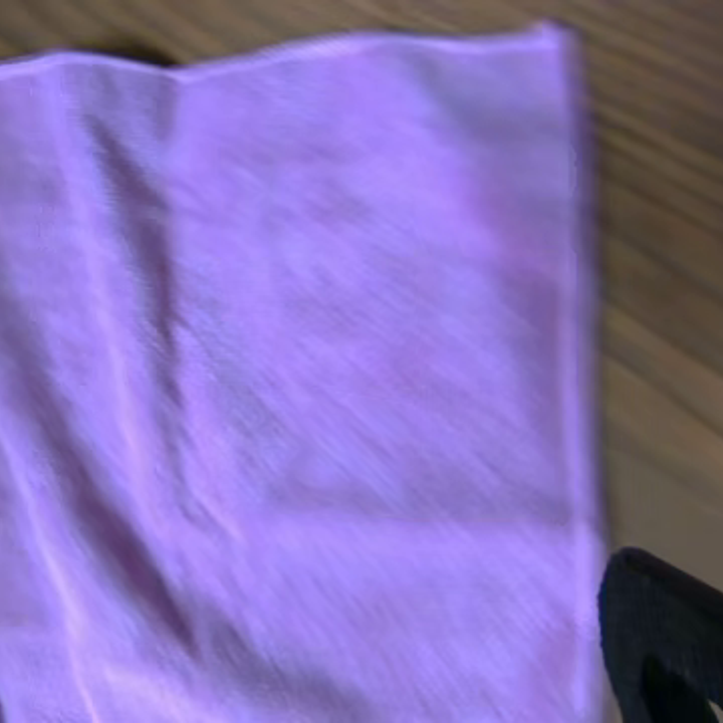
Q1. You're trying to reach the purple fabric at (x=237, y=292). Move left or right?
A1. Left

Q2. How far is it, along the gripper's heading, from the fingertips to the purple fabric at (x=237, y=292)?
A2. 162mm

